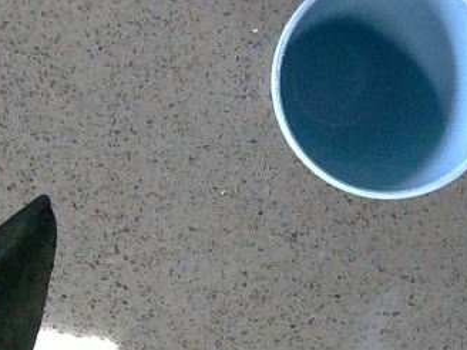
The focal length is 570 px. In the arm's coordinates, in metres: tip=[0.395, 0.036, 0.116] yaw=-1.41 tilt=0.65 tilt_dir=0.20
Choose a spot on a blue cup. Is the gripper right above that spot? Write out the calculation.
Blue cup: at (392, 67)
Spot straight below the gripper: (255, 185)
Error right in the picture ≈ 0.068 m
Error up in the picture ≈ 0.061 m
Picture right, in the arm's axes = (cos(yaw), sin(yaw)) = (cos(-1.41), sin(-1.41)) = (0.160, -0.987)
Picture up, in the arm's axes = (-sin(yaw), cos(yaw)) = (0.987, 0.160)
Move = error right × picture right + error up × picture up = 0.068 × (0.160, -0.987) + 0.061 × (0.987, 0.160) = (0.071, -0.057) m
New position = tip + move = (0.395, 0.036) + (0.071, -0.057) = (0.466, -0.021) m
Distance to move = √(0.071² + (-0.057)²) = 0.091 m
Lined up (within 0.02 m)? 0.091 ≥ 0.02, so no
